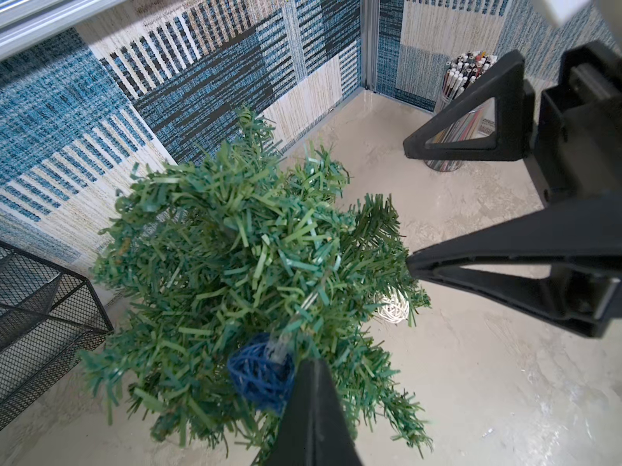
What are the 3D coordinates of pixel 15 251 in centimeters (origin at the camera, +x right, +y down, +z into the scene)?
(-39.0, 2.3, 35.2)

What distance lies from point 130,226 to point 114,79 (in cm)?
37.0

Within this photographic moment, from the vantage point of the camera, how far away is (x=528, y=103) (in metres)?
0.16

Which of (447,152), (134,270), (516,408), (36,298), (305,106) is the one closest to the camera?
(134,270)

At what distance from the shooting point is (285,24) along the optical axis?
1.697ft

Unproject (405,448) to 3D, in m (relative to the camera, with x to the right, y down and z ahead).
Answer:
(0.123, 0.260, 0.340)

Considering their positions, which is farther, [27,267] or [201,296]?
[27,267]

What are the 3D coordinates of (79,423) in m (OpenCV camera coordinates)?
(-0.365, 0.282, 0.426)

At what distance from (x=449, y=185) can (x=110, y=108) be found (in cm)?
59.9

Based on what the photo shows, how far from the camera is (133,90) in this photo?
396mm

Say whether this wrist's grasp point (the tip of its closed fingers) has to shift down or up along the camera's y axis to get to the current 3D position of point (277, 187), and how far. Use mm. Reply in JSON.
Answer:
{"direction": "up", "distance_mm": 68}

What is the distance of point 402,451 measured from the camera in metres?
0.34

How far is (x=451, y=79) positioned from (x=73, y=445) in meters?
0.80

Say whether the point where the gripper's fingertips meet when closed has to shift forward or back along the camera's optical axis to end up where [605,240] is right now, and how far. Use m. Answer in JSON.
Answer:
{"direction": "back", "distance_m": 0.018}

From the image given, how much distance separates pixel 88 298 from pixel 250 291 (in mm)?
459

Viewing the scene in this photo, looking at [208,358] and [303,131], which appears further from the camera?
[303,131]

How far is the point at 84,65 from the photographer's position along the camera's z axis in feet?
1.12

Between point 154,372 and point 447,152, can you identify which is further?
point 447,152

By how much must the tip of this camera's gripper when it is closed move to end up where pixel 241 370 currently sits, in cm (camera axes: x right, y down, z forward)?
(-3.1, 0.6, 1.7)

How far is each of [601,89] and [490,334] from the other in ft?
1.19

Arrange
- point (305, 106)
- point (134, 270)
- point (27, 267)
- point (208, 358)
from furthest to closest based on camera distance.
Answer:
point (305, 106) > point (27, 267) > point (134, 270) > point (208, 358)

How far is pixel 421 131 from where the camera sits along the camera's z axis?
0.18m

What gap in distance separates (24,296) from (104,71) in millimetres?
334

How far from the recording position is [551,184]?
14.5 centimetres

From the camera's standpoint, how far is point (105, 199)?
1.454 feet

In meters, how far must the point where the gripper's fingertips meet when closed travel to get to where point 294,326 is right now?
0.02

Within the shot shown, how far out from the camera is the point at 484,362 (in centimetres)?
36.9
